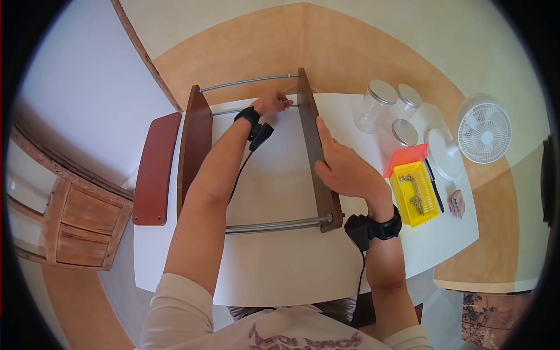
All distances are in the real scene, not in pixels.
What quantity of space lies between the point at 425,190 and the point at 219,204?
1.682 feet

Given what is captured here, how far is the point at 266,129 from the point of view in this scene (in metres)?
0.408

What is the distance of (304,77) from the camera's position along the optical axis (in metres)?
0.374

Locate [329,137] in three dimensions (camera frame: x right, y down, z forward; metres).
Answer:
(0.079, -0.072, 0.285)

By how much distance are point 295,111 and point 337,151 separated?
1.031ft

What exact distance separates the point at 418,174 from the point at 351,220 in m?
0.326

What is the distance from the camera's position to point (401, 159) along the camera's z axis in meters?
0.380

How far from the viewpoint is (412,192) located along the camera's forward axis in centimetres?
41.2

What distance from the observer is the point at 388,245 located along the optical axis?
0.249m

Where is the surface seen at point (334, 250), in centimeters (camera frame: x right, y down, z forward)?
(13.4, 17.6, 41.6)

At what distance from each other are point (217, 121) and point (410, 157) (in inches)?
22.88

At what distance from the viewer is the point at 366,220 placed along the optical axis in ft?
0.834

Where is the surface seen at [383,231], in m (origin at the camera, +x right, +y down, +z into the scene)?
(0.157, 0.078, 0.236)

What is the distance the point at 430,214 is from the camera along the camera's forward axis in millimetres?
362

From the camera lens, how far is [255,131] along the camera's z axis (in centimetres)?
39.0

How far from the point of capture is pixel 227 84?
40.4cm
